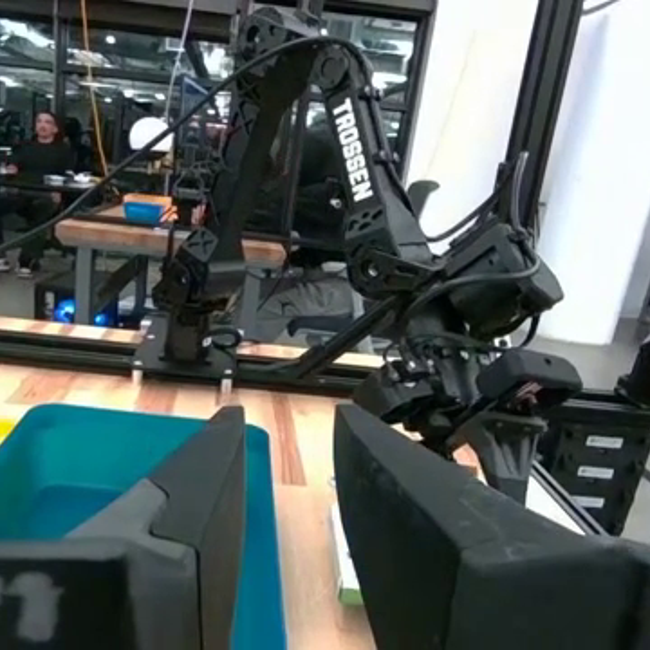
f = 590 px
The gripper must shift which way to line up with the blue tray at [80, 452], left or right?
Looks like left.
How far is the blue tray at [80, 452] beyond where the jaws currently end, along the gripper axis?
That'd be 32 cm.
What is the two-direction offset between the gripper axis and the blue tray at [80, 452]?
Shift 14 cm left and 20 cm down.
